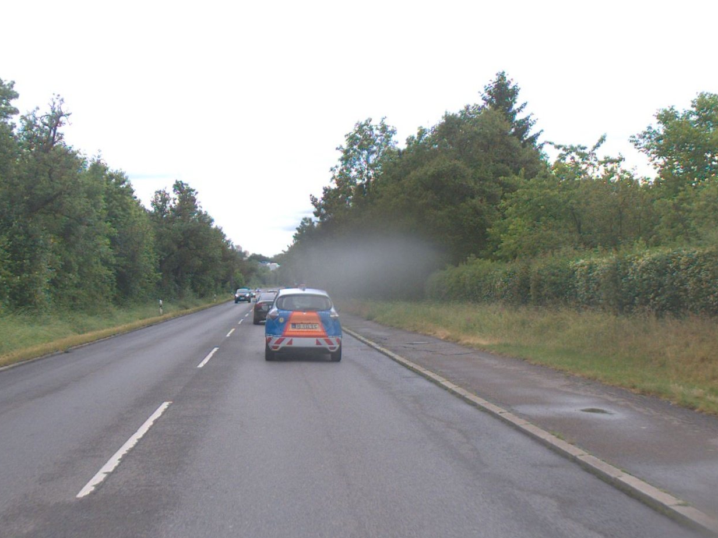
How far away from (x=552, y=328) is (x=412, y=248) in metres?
26.1

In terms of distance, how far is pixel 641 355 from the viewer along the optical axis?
19440 mm

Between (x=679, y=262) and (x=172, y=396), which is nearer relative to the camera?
(x=172, y=396)

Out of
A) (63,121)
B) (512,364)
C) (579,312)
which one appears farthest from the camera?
(63,121)

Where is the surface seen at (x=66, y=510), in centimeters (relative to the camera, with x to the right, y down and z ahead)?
(-203, 161, 640)

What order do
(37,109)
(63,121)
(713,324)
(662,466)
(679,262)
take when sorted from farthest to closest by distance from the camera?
(63,121), (37,109), (679,262), (713,324), (662,466)

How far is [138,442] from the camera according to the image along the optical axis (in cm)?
939

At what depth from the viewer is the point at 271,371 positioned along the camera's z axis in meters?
17.7

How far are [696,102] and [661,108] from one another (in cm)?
144

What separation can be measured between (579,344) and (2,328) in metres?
18.7

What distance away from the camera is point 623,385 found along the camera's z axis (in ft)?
46.0

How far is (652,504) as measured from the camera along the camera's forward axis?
701cm

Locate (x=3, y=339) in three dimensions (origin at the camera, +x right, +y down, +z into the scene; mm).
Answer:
(-10975, 2077, 28369)

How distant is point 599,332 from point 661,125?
60.4ft

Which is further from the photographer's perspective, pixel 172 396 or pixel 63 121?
pixel 63 121

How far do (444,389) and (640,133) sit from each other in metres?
27.4

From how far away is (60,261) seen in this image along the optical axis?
41.3 meters

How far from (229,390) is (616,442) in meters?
6.77

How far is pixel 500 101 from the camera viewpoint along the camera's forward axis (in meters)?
65.5

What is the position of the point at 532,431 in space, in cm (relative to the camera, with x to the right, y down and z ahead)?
(189, 169, 1041)

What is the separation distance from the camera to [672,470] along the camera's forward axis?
311 inches

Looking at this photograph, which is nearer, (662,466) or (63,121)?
(662,466)

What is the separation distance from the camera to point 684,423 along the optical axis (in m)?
10.4
